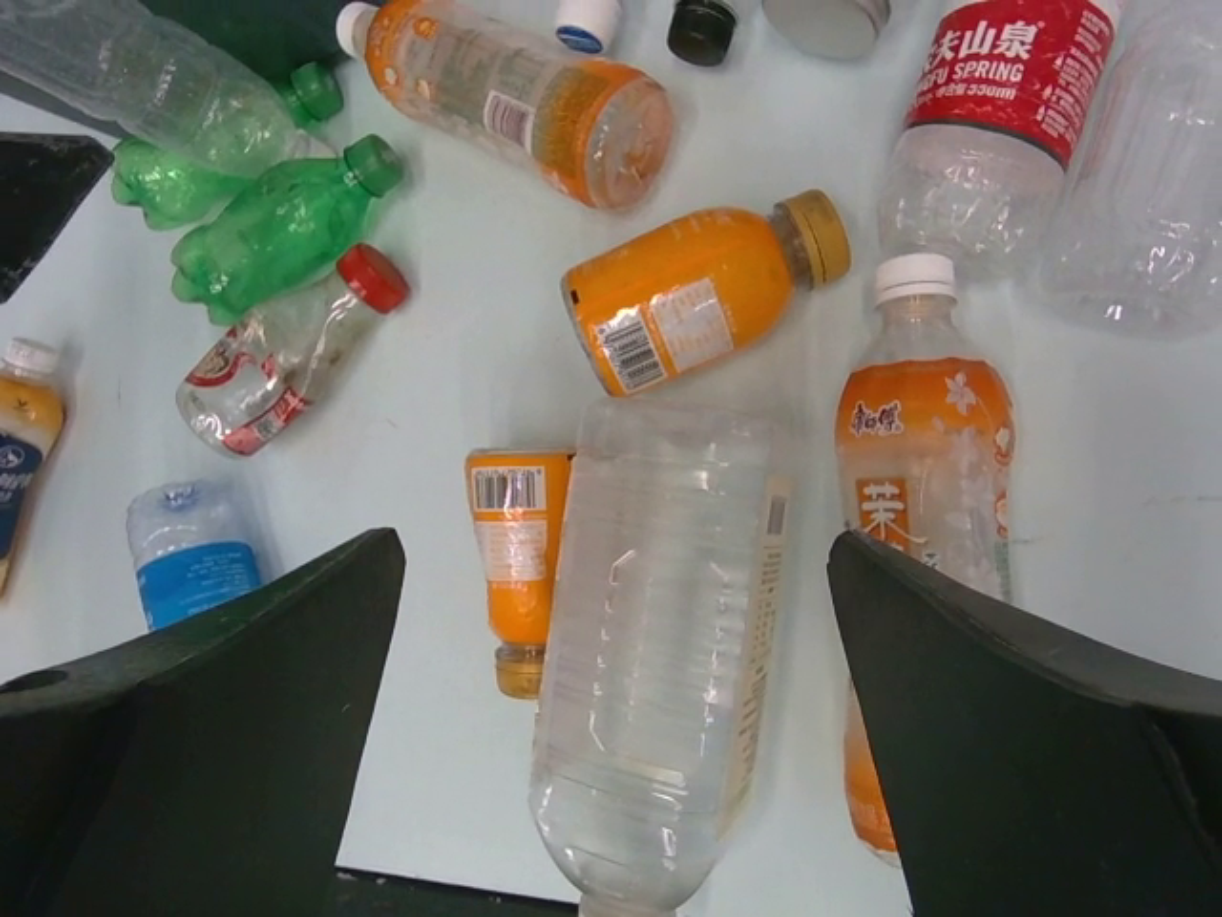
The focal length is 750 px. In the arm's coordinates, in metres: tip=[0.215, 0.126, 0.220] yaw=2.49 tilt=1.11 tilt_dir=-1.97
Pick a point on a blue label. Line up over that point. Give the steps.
Blue label: at (193, 581)
Where the gripper would land: (829, 564)
Gap right in the image ≈ -0.343 m
Gap up in the image ≈ -0.007 m
Image right, in the arm's axes = (cos(yaw), sin(yaw)) = (cos(2.49), sin(2.49)) = (-0.795, 0.606)
Image up, in the arm's axes = (-sin(yaw), cos(yaw)) = (-0.606, -0.795)
Move = gap right * image right + gap up * image up = -0.343 * (-0.795, 0.606) + (-0.007) * (-0.606, -0.795) = (0.277, -0.202) m
Target = tip + move = (0.215, 0.126) + (0.277, -0.202) = (0.492, -0.076) m
Distance to move = sqrt(0.277^2 + (-0.202)^2) = 0.343 m
Lined up already (within 0.02 m)? 0.343 >= 0.02, so no
